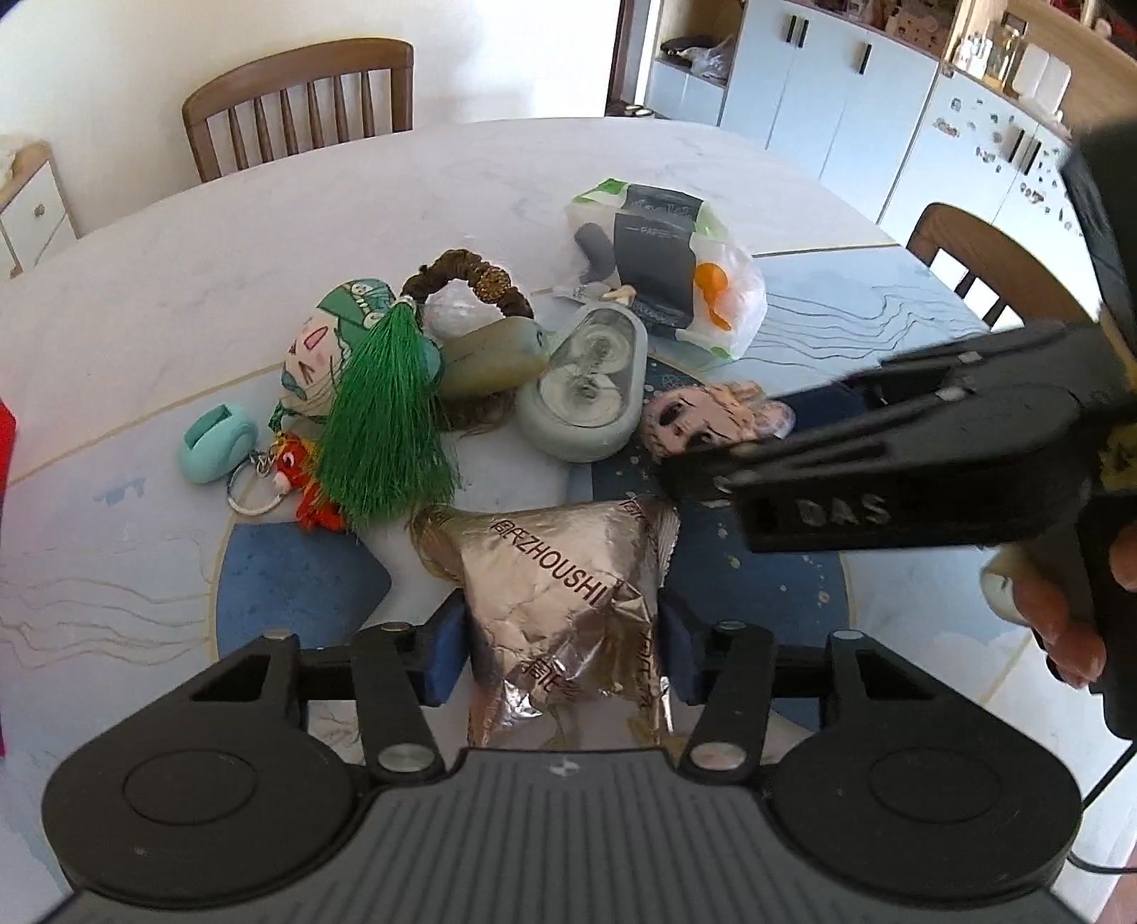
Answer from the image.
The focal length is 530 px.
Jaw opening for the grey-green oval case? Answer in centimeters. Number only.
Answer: 4.2
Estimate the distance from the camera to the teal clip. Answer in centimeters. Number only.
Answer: 17.8
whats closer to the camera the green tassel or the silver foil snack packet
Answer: silver foil snack packet
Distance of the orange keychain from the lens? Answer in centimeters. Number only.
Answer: 18.5
